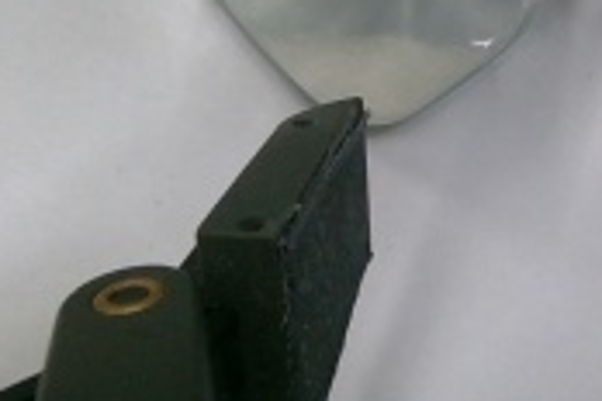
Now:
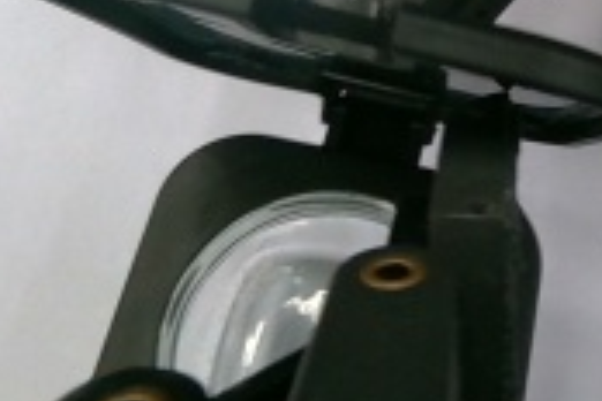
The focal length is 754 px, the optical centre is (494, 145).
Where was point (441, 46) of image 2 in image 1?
moved
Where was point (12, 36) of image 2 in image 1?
out of view
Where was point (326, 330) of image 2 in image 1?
on the gripper
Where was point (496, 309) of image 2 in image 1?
on the gripper
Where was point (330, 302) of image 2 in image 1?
on the gripper
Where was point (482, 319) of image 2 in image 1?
on the gripper
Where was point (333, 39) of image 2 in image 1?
on the gripper
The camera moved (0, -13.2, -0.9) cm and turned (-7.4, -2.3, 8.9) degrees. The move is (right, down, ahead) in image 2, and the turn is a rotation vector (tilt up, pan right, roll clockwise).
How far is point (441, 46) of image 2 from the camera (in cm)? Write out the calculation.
Same point in image 1: it moved, so can't triangulate
Depth ~ 8.3 cm
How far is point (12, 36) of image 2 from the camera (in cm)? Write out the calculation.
Same point in image 1: out of view, so can't triangulate
Depth ~ 23.2 cm
